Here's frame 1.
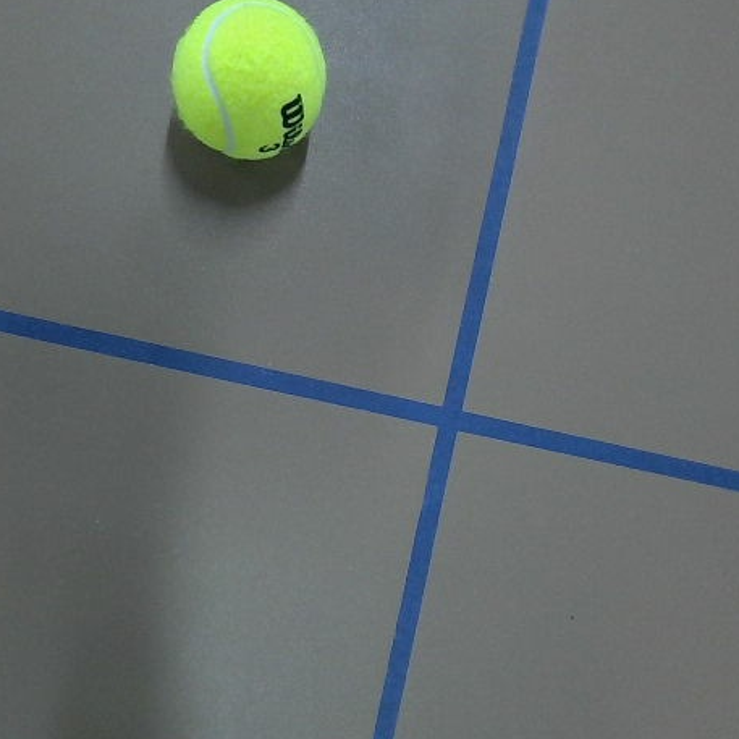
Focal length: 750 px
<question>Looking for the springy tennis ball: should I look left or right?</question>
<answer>left</answer>
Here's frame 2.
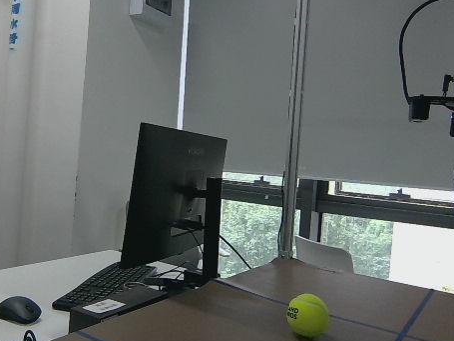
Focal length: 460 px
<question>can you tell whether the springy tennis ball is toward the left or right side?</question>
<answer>right</answer>
